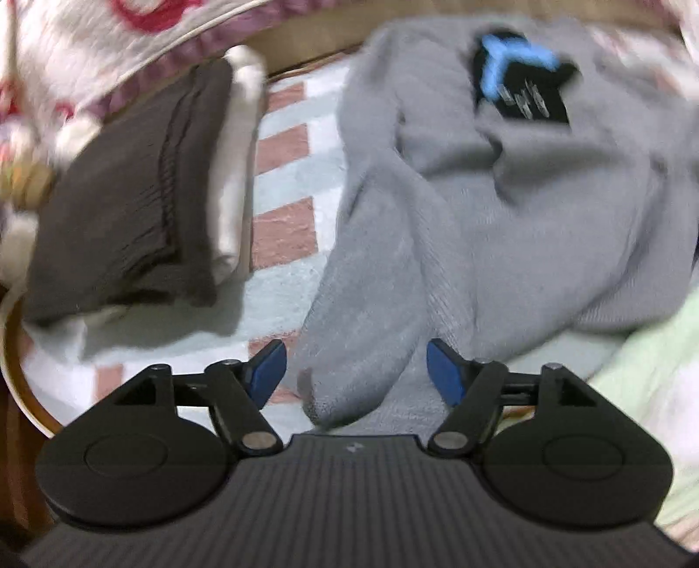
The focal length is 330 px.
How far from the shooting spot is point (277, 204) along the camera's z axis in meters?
0.325

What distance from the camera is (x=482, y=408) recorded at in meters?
0.072

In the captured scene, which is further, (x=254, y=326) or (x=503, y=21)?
(x=503, y=21)

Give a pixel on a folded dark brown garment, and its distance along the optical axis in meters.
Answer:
(127,210), 0.224 meters

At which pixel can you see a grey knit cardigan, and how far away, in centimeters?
(503,197), 23.1 centimeters

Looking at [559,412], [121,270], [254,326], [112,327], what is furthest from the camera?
[112,327]

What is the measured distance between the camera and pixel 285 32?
0.430 meters

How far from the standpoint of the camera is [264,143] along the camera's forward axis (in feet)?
1.268

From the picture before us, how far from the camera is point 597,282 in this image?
171mm

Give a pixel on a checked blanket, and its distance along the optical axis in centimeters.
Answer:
[284, 149], 36.8 centimeters

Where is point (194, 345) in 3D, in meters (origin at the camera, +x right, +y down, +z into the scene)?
(-0.147, 0.064, 0.277)

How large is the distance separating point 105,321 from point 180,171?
236 millimetres

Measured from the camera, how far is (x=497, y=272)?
7.99 inches

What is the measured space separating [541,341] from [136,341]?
14.91 inches

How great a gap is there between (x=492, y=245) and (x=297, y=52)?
0.488 metres

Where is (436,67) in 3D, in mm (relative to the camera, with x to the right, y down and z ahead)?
(104, -261, 341)

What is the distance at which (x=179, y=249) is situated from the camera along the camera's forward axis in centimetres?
22.2

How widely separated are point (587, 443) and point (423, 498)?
1.49 inches

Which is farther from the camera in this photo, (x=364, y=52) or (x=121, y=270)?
(x=364, y=52)

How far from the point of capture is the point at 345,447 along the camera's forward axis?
5.9 centimetres
